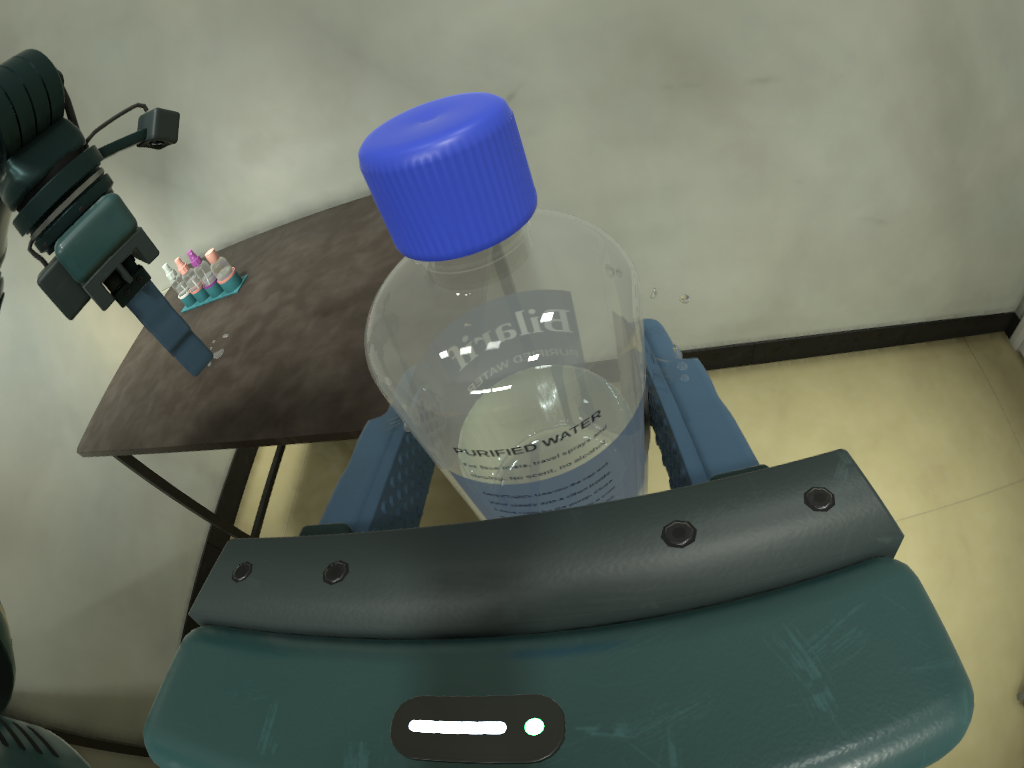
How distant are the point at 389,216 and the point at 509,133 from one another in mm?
24

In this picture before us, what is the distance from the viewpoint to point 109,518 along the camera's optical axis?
3.031 ft

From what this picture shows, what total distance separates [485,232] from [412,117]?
0.026 meters

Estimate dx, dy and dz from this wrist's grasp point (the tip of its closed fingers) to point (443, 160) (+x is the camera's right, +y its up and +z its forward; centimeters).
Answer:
(-1.7, 2.8, -9.0)

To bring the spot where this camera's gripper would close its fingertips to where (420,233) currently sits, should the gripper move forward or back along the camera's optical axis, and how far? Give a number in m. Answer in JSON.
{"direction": "back", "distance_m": 0.079}

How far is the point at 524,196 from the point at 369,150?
0.027m

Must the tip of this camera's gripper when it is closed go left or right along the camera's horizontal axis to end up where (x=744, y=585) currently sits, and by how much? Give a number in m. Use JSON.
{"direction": "right", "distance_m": 0.020}

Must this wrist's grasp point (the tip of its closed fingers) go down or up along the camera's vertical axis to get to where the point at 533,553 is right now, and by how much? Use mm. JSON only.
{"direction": "down", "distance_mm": 28}

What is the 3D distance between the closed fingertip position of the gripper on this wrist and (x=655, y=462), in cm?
113.7

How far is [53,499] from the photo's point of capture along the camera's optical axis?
29.72 inches

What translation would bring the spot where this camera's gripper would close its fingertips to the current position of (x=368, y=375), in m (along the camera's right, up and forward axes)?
(-0.185, 0.005, 0.406)

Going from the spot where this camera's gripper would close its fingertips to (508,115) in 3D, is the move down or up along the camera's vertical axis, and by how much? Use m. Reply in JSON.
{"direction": "up", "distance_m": 0.038}

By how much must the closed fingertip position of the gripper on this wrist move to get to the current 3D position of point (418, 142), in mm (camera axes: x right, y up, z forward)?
(-21, 31, -90)

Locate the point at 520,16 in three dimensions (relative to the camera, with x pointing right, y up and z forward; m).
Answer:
(0.015, 0.632, 0.630)

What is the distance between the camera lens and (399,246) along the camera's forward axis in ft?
0.263

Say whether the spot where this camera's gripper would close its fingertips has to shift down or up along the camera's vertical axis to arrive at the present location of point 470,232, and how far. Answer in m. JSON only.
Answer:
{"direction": "up", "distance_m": 0.019}

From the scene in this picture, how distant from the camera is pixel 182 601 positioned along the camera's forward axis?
43.65 inches

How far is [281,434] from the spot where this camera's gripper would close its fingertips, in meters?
0.490

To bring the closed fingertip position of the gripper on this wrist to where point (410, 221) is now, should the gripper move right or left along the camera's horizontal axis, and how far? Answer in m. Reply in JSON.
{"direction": "left", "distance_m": 0.024}

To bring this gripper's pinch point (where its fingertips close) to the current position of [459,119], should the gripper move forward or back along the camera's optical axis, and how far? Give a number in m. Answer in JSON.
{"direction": "back", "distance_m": 0.088}
